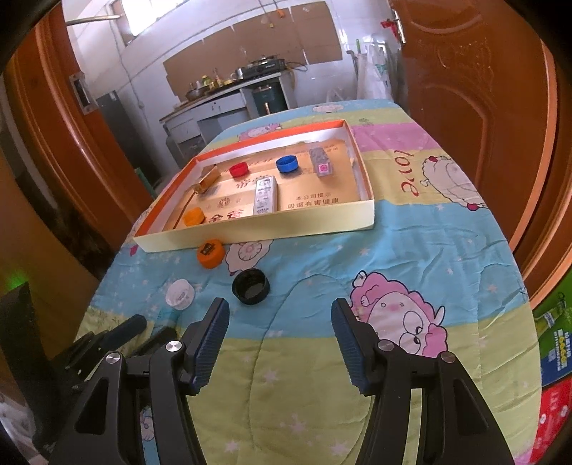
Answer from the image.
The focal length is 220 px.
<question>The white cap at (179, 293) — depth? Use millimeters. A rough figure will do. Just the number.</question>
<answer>193</answer>
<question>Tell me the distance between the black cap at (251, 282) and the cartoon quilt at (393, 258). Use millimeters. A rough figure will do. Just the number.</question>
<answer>121</answer>
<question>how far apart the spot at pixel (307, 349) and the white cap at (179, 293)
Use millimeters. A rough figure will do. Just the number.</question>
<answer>131</answer>
